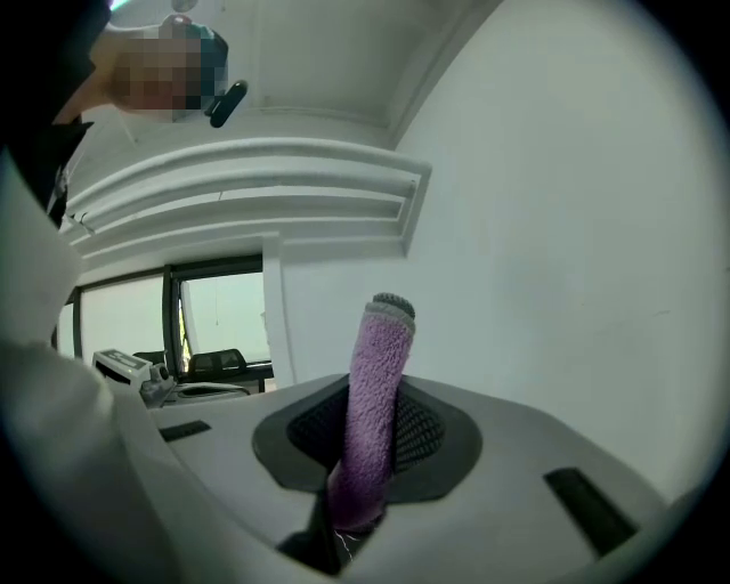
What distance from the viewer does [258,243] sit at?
1025 mm

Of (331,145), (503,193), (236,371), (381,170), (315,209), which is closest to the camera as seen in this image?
(503,193)

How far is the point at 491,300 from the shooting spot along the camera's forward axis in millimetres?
705

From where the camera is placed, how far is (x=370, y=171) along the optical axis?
100.5 centimetres

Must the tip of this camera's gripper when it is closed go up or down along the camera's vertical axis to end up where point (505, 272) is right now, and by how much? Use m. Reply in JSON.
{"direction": "up", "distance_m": 0.130}

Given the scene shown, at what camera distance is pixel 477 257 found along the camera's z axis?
74.7 centimetres

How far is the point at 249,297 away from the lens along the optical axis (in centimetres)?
111.4

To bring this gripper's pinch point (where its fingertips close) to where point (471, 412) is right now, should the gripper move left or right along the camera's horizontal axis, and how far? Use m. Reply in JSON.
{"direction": "right", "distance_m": 0.050}

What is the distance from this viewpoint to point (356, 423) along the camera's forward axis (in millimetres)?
82

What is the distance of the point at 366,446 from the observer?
77 mm

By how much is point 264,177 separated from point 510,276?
1.300m

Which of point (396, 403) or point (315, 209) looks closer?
point (396, 403)

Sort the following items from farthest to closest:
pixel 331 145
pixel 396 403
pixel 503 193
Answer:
pixel 331 145 → pixel 503 193 → pixel 396 403

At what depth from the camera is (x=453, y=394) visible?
7.3 centimetres

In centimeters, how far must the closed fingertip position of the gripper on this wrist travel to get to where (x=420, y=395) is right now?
4.4

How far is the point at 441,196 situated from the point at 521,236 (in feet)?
1.730

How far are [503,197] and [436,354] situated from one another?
3.236 feet

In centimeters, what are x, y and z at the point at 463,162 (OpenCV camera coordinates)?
(47.6, -65.0, 69.4)

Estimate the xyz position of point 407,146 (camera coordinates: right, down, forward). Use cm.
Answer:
(29.0, -110.2, 108.0)

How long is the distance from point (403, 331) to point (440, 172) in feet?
3.654

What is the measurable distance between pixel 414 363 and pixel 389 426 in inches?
52.82

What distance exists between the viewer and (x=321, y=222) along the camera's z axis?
1164 mm

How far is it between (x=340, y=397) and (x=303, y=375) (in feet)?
3.506

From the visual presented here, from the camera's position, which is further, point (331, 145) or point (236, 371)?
point (236, 371)

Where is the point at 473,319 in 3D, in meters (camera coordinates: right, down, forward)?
(0.538, 0.155, 0.807)

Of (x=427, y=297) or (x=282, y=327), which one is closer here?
(x=282, y=327)

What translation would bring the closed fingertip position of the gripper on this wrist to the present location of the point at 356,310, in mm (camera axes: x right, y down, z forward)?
(-84, 86, 1039)
